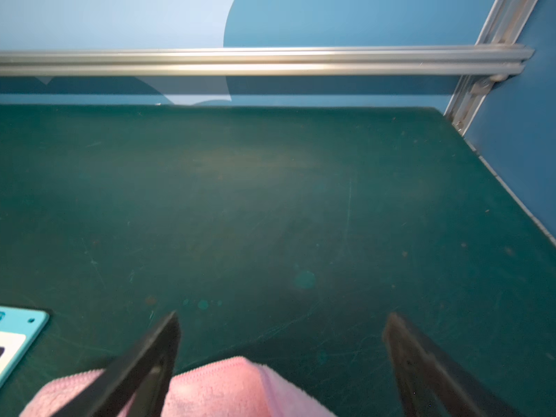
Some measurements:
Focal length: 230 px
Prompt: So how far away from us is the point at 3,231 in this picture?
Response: ~24.9 centimetres.

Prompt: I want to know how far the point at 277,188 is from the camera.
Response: ~29.2 centimetres.

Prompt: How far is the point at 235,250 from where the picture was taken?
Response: ~23.2 centimetres.

